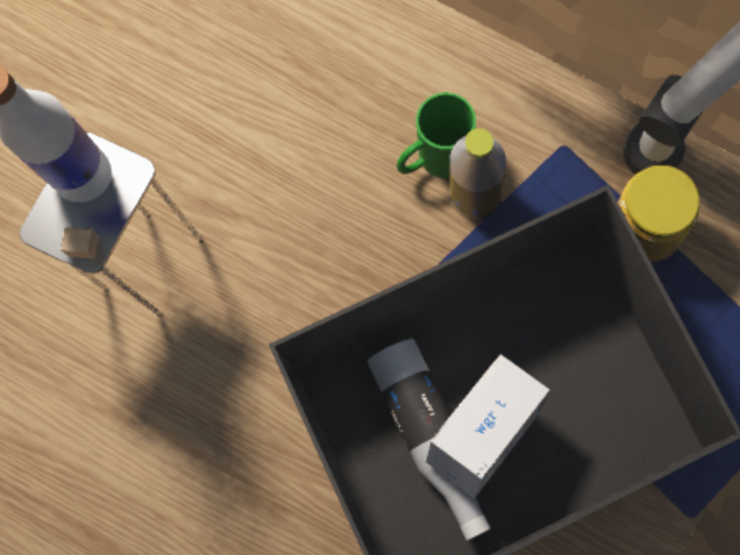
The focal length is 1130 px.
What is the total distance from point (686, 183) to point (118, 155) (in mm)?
615

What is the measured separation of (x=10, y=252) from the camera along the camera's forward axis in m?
1.419

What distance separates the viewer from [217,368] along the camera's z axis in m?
1.367

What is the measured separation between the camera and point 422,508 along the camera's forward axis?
1.306 meters

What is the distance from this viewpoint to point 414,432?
127.2 cm

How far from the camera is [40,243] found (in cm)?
114.5

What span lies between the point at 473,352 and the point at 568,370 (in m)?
0.115

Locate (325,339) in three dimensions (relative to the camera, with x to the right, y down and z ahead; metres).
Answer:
(-0.049, 0.068, 1.268)

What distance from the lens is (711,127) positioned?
2.210 metres

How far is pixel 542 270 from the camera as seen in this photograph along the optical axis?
1361 millimetres

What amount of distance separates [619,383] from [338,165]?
43.5cm

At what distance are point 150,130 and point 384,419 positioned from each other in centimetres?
46.7

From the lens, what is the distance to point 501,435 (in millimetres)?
1195

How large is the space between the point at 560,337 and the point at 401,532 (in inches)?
11.59

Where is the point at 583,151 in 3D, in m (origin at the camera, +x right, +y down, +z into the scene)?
(0.265, -0.157, 1.397)

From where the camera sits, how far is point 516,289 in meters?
1.358

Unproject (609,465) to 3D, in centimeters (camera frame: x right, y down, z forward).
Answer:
(27.8, 21.9, 130.1)

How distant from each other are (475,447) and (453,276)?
0.195 metres
